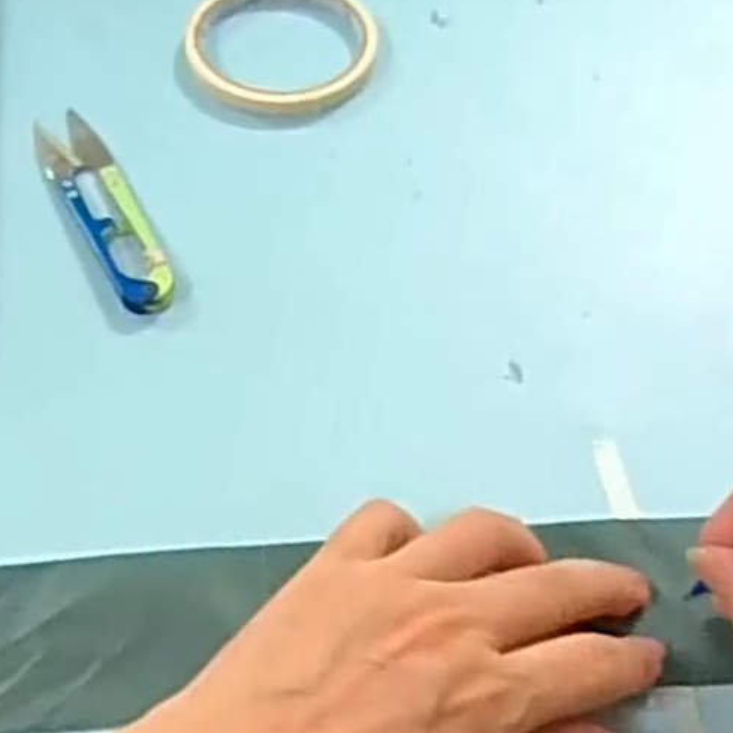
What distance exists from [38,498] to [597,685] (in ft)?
0.66

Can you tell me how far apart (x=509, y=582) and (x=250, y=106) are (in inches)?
10.35

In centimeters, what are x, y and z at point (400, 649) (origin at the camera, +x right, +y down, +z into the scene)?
(0.9, 7.6, 32.1)

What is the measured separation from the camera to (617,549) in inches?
15.81

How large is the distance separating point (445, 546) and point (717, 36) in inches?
13.09

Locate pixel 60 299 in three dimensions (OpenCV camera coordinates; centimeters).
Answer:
(-12.0, -2.6, 44.8)

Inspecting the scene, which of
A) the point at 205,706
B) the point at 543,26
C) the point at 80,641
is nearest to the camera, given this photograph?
the point at 205,706

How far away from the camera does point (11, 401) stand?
16.91 inches

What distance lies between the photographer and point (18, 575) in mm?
387

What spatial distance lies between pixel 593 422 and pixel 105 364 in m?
0.18

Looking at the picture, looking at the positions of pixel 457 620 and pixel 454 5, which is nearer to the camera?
pixel 457 620

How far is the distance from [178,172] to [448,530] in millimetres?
214

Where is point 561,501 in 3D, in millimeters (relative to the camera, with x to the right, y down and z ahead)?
(67, 46, 411)

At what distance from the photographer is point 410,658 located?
32.0cm

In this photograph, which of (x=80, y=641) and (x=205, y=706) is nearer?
(x=205, y=706)

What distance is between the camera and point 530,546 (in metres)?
0.37

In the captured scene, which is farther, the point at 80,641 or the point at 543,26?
the point at 543,26

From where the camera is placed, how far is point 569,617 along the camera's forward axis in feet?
1.17

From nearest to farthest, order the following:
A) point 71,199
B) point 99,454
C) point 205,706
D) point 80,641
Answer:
point 205,706, point 80,641, point 99,454, point 71,199

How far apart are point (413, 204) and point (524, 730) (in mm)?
232

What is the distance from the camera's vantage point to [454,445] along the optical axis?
0.43 meters

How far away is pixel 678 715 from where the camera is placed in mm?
372

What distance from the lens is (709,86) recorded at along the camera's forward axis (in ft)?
1.76
